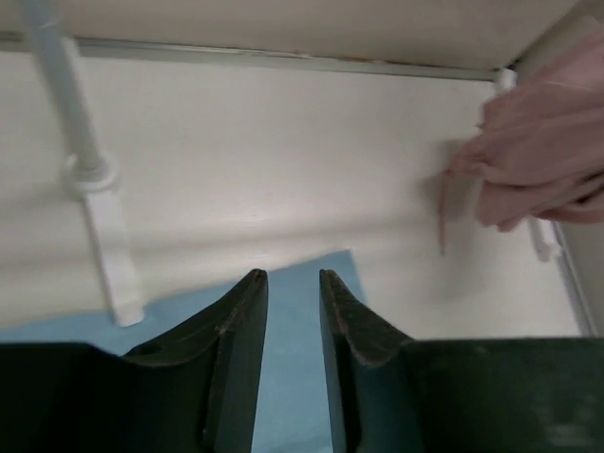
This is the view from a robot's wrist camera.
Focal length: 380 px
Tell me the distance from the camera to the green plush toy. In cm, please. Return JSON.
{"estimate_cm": null}

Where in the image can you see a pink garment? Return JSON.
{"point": [549, 160]}

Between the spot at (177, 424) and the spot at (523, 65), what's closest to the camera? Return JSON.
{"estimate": "spot at (177, 424)"}

